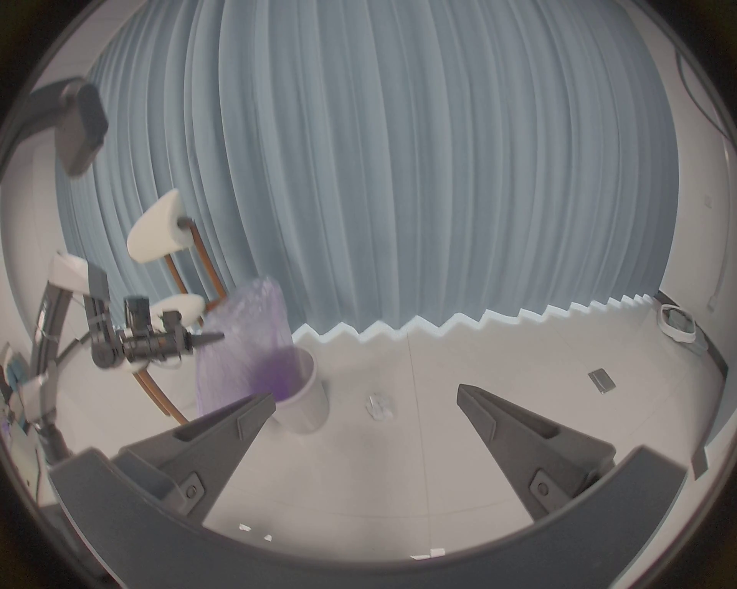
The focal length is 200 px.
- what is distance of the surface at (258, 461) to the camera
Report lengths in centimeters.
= 47.2
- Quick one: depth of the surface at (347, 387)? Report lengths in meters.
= 0.711
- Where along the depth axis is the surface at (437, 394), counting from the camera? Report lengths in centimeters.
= 62.5
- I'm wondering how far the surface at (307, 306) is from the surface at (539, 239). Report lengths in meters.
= 1.094
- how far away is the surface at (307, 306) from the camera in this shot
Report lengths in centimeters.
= 93.3
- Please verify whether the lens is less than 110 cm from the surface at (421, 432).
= yes
